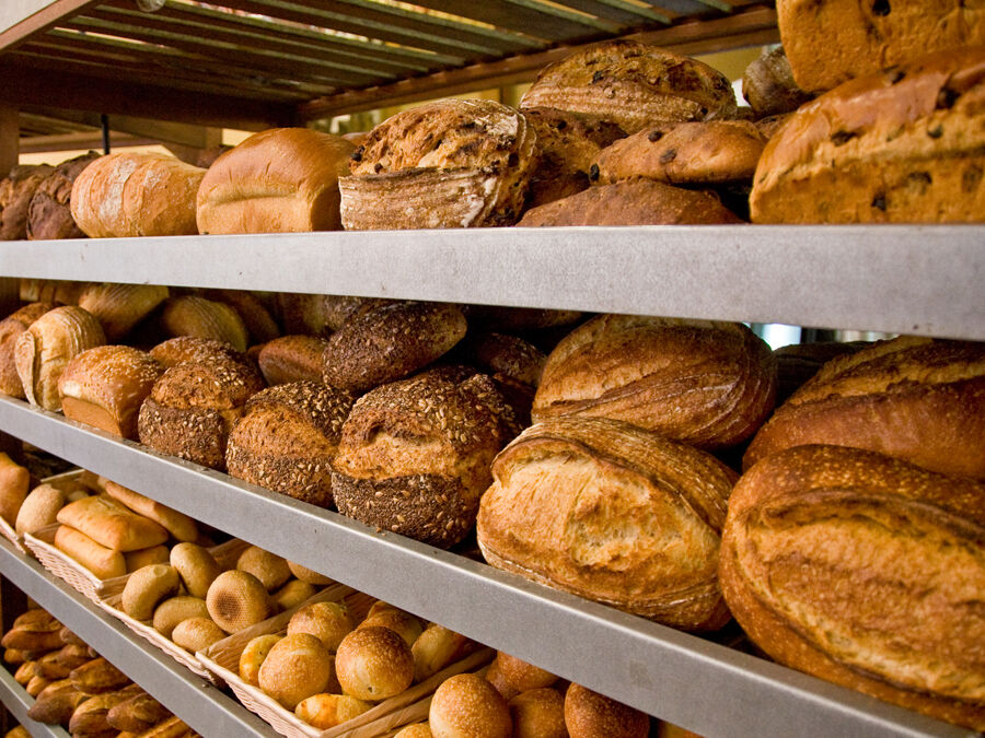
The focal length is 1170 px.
| the wicker basket seen at (148, 631) distance to camera (feet) | 6.1 |
| the spot at (925, 543) distance to camera (feet) | 3.7 |
| the spot at (673, 287) distance to camera (feet) | 3.8 |
| the spot at (664, 374) distance to camera (feet) | 4.7 |
| the spot at (78, 89) distance to camera (feet) | 8.4 |
| the spot at (78, 89)–the wicker basket seen at (148, 631) distance (feet) | 4.2 |
| the spot at (673, 287)–the spot at (925, 543) distance (feet) | 1.1 |
